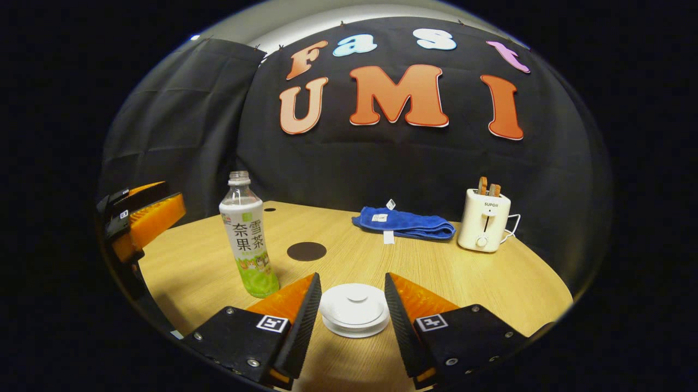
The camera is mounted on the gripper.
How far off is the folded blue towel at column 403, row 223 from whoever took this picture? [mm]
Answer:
Approximately 508 mm.
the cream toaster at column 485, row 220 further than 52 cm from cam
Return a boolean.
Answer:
false
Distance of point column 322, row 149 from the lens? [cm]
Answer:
68 cm.
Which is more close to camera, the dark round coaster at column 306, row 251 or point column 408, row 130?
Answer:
The dark round coaster at column 306, row 251, I think.
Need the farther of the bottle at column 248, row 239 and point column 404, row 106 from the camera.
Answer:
I'd go with point column 404, row 106.
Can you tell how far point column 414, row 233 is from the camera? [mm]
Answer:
It's 463 mm away.
